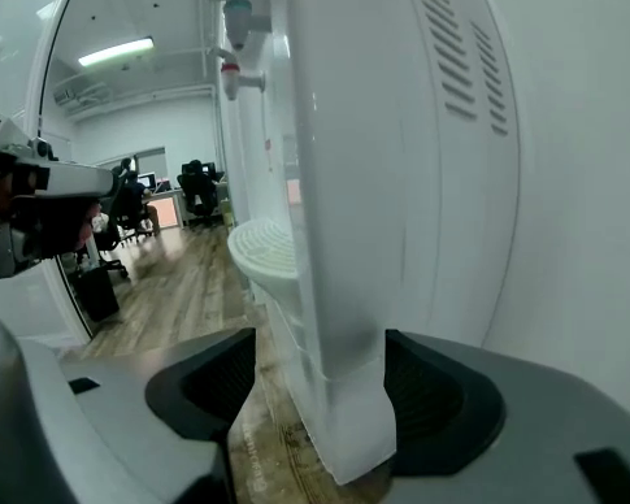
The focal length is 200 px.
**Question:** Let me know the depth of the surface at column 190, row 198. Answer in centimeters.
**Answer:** 275.7cm

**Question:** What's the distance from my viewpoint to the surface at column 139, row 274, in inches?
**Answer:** 53.4in

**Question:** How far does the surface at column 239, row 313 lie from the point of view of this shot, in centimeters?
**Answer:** 82.5cm

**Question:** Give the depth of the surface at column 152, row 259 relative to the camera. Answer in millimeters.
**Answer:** 1730mm

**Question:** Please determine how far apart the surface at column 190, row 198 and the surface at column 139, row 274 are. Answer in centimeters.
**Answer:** 182.5cm

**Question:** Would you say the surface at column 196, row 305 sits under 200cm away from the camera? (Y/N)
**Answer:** Y

